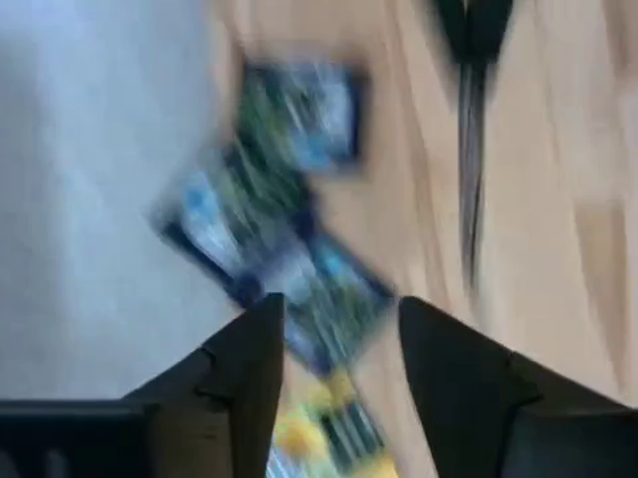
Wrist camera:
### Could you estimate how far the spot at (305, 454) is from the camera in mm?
240 millimetres or so.

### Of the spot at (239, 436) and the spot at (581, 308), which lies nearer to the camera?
The spot at (239, 436) sits closer.

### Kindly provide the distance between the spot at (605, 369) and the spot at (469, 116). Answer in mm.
Roughly 169 millimetres.

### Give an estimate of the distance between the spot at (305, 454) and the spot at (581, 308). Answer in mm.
About 181 millimetres, straight-line.

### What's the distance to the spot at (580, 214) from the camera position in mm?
The spot at (580, 214) sits about 255 millimetres away.

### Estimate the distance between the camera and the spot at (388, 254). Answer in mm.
Roughly 249 millimetres.

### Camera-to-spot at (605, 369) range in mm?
Roughly 252 millimetres from the viewpoint.

